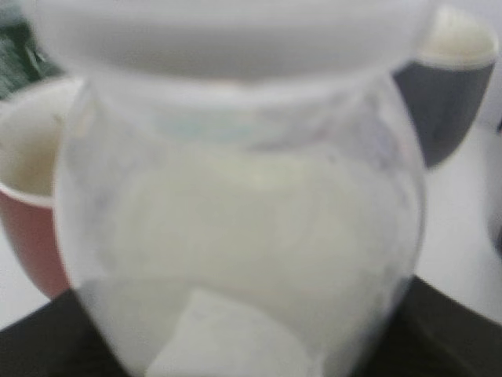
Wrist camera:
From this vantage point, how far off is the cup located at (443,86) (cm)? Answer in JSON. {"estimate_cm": 21.9}
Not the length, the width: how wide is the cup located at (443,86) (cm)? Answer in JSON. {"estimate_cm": 7.6}
